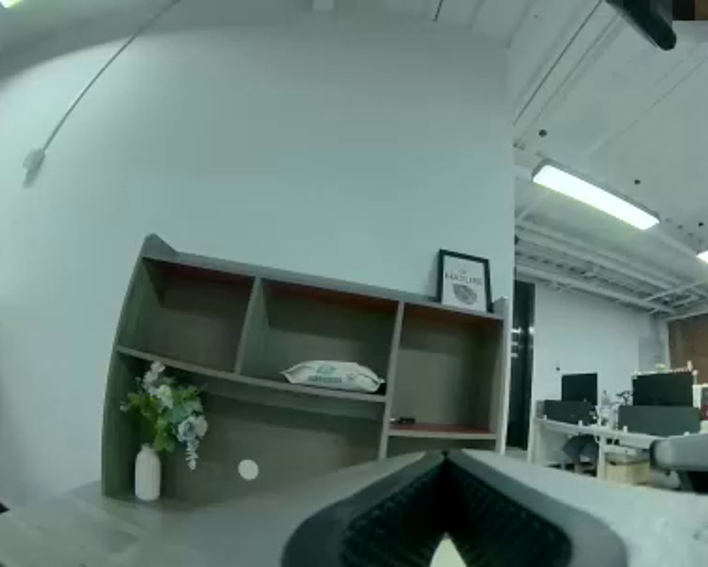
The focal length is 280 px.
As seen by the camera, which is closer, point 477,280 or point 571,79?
point 477,280

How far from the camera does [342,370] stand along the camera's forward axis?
1.896 feet

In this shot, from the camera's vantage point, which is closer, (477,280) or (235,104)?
(477,280)

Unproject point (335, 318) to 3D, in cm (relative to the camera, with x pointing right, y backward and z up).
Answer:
(-4.8, -72.0, -8.7)

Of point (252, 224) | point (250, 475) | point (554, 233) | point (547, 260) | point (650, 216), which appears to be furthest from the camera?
point (547, 260)

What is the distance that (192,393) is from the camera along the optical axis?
57.0cm

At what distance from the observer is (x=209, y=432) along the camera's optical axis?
2.070 feet

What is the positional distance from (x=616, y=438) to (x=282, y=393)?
270.9 cm

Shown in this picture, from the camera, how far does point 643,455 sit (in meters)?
1.36

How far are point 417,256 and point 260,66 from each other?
3.364 feet

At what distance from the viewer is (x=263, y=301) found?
0.65 meters

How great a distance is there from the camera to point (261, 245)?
0.79 meters

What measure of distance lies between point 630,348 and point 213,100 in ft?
17.05

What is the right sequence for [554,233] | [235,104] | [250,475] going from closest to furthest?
1. [250,475]
2. [235,104]
3. [554,233]

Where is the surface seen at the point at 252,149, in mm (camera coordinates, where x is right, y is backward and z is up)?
(-338, -896, 426)

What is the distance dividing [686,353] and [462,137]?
536.8cm

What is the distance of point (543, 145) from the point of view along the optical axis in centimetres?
171.2

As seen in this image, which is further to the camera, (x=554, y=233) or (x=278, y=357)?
(x=554, y=233)

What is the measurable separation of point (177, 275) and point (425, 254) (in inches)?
25.97

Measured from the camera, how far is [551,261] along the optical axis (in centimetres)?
297.1

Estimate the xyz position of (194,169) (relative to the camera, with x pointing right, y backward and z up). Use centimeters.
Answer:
(-51.7, -87.3, 35.7)

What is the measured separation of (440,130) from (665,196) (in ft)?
8.28

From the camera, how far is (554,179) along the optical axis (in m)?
1.46
